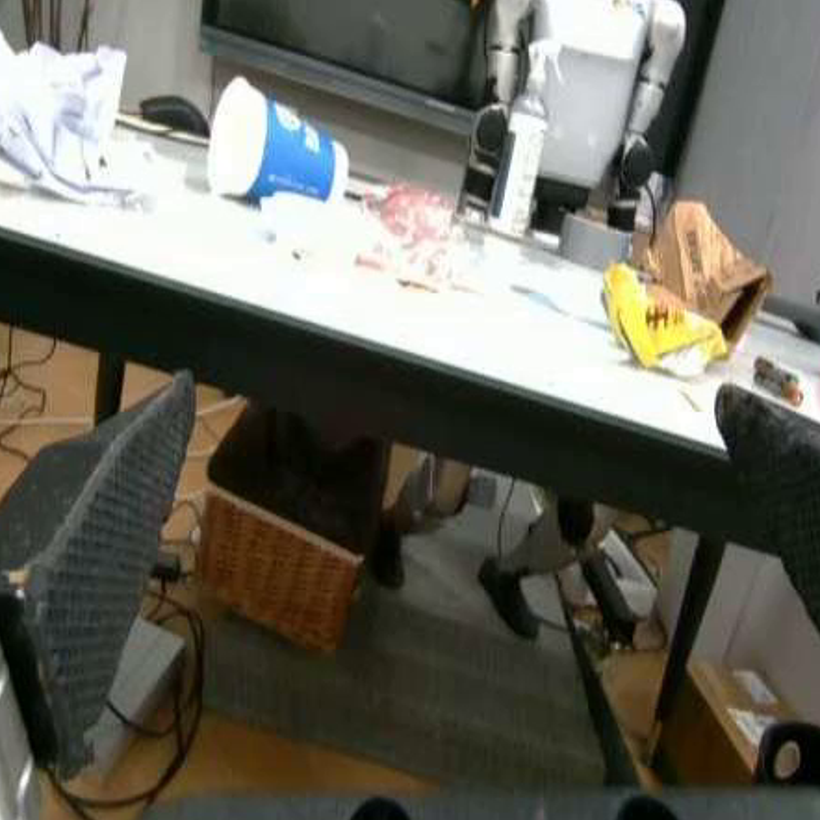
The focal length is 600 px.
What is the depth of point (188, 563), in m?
1.438
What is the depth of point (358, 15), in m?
2.407
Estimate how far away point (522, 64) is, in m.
1.165
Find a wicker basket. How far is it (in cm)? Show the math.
Pixel: (281, 576)
Opposite edges: (201, 537), (348, 608)
Span in pixels = sqrt((348 - 201)**2 + (608 - 537)**2) = 163 px
Real span ~ 29.4 cm
Depth = focal length * real span / span in pixels = 600 * 29.4 / 163 = 108.2 cm
